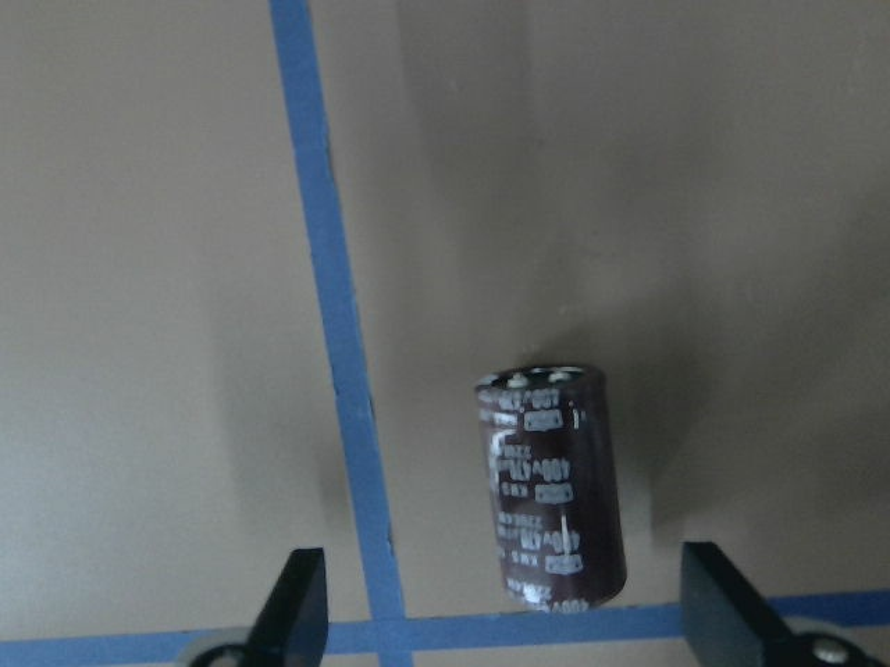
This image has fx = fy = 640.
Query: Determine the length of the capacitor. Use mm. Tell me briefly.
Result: About 55 mm.
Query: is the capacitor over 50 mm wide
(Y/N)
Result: N
